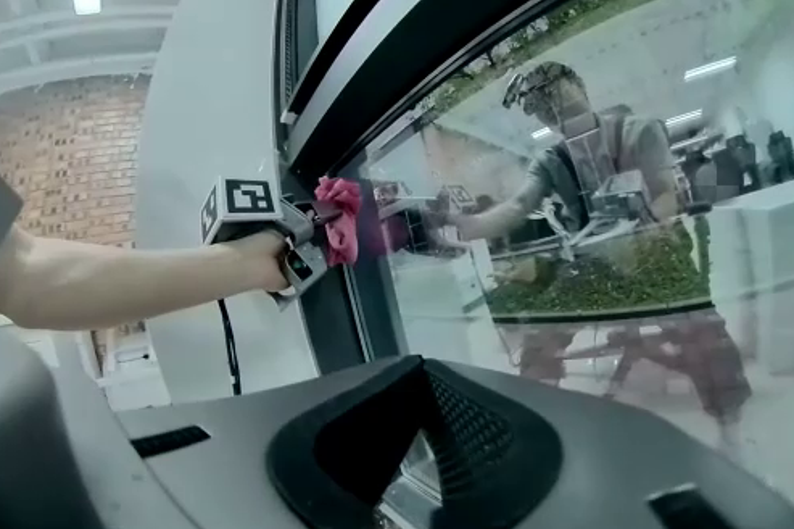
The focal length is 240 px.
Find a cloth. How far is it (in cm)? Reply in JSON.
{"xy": [342, 194], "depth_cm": 35.1}
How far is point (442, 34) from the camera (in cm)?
21.0
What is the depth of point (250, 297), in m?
0.370
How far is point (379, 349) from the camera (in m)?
0.487
